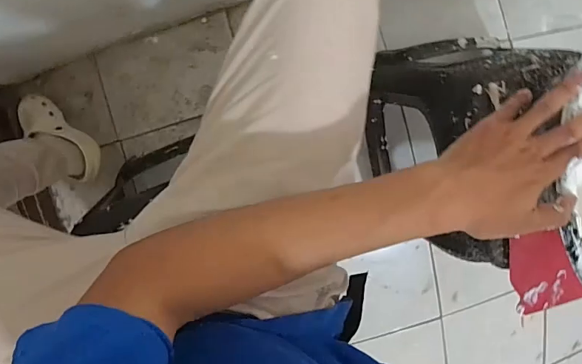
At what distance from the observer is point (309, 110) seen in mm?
374

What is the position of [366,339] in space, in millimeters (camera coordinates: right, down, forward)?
(195, 398, 1097)

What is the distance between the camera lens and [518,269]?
21.11 inches

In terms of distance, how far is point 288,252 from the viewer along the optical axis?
0.958 feet

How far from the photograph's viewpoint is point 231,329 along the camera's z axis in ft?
1.208

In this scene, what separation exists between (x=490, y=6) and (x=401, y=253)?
62.4cm

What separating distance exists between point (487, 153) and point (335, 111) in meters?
0.131

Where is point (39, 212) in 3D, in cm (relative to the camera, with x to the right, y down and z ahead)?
(-56.1, 7.0, 90.5)

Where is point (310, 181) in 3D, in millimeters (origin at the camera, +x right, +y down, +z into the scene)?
(17, -1, 386)

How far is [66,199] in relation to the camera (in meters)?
1.009

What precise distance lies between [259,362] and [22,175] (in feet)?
1.791

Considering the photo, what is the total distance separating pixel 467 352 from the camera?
1.096 m

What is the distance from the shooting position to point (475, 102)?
0.515 m

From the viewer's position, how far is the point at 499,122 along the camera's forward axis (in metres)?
0.335

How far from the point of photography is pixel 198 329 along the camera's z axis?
351 millimetres

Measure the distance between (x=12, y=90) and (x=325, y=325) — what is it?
2.854 ft

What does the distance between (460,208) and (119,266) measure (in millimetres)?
241
